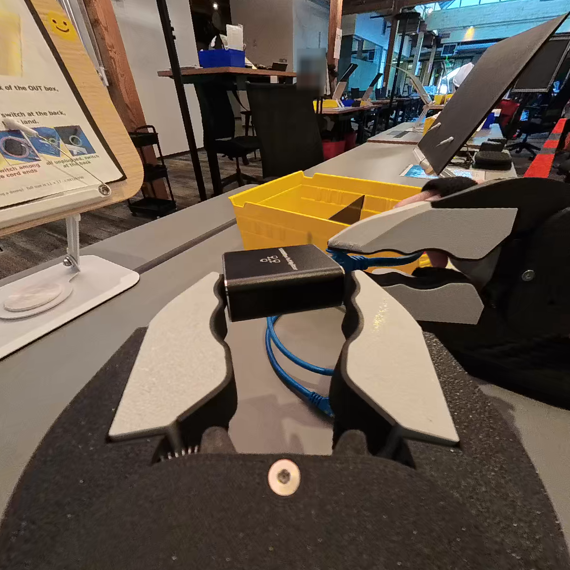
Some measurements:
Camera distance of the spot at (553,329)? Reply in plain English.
About 14.8 centimetres from the camera.

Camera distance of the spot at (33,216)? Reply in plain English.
About 27.2 centimetres from the camera.

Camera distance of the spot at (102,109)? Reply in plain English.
About 33.9 centimetres from the camera.

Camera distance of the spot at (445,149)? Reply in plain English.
About 65.5 centimetres from the camera.

